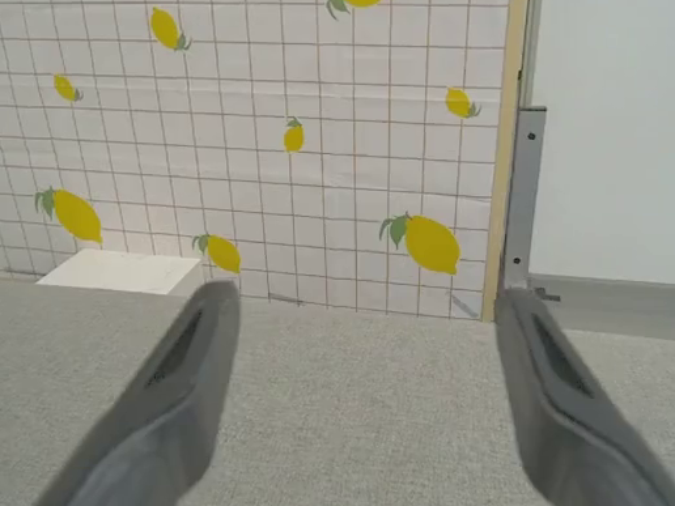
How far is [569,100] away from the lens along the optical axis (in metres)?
0.97

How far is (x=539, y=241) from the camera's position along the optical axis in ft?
3.56

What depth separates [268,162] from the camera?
38.17 inches

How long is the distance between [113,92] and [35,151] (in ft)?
0.62

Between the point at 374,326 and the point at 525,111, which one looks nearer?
the point at 374,326

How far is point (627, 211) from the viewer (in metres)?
1.03

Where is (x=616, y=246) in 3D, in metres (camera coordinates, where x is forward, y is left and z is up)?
(1.059, -0.462, 0.010)

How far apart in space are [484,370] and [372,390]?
0.250 feet

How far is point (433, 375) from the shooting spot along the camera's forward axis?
0.40 meters

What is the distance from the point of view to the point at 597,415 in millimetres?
80

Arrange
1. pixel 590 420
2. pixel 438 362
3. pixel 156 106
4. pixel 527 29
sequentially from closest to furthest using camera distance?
pixel 590 420 < pixel 438 362 < pixel 527 29 < pixel 156 106

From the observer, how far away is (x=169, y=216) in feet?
3.45

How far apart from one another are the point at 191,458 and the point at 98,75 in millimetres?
996

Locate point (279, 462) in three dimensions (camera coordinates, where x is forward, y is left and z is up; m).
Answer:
(0.327, 0.029, -0.106)

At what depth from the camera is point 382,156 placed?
91.9 cm

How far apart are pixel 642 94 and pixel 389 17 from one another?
15.97 inches

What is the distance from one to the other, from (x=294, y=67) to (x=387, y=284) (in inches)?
13.96

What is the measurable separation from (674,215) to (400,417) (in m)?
0.84

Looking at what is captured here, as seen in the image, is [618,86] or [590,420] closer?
[590,420]

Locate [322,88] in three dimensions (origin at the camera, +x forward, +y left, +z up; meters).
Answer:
(0.900, 0.020, 0.230)

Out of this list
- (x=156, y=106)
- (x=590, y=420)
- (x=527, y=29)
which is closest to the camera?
(x=590, y=420)

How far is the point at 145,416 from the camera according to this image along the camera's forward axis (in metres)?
0.08
